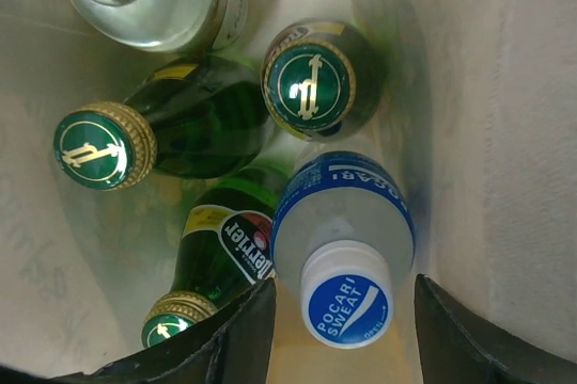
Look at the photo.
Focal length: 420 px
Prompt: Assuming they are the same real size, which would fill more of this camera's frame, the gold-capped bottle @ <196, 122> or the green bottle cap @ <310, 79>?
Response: the green bottle cap

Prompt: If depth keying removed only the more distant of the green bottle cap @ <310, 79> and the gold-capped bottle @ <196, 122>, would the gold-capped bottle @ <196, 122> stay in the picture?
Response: no

